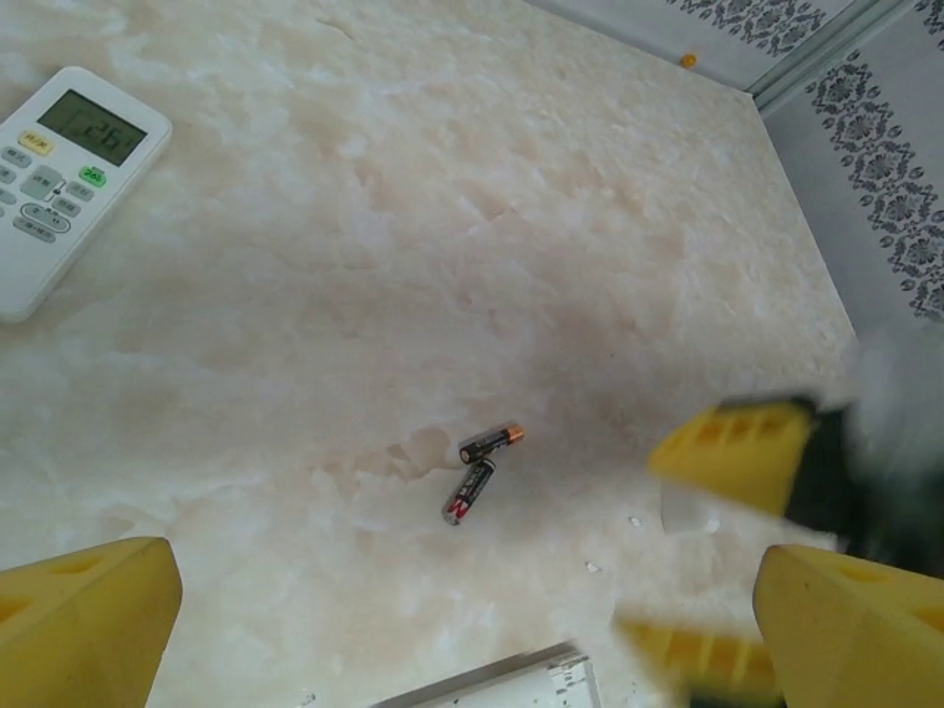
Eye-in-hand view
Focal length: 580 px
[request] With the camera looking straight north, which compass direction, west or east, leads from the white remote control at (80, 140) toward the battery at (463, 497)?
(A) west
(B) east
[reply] B
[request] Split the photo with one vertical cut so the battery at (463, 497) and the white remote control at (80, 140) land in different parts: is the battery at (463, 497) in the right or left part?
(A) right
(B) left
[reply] A
